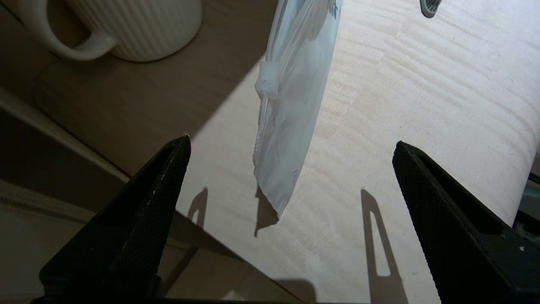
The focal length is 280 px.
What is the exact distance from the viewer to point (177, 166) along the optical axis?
101 millimetres

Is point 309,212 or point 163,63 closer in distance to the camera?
point 309,212

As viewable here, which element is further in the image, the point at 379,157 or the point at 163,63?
the point at 163,63

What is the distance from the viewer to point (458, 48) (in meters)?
0.216

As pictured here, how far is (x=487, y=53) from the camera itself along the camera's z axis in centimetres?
21.3

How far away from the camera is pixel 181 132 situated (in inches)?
7.72

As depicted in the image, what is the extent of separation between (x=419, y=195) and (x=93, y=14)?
22.1 cm

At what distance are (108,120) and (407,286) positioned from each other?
22.7 cm

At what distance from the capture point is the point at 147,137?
19.6 centimetres

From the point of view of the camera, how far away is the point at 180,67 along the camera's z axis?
22.1 cm

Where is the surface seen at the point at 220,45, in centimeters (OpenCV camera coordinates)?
(-4.2, -9.2, 22.8)

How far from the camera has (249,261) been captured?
0.159m

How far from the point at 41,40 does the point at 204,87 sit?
0.100m

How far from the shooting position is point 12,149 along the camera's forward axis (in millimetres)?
79

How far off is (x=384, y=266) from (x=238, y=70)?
6.69 inches

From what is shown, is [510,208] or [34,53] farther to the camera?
[34,53]

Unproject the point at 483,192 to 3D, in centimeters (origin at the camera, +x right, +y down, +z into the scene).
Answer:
(13.3, 2.3, 17.1)
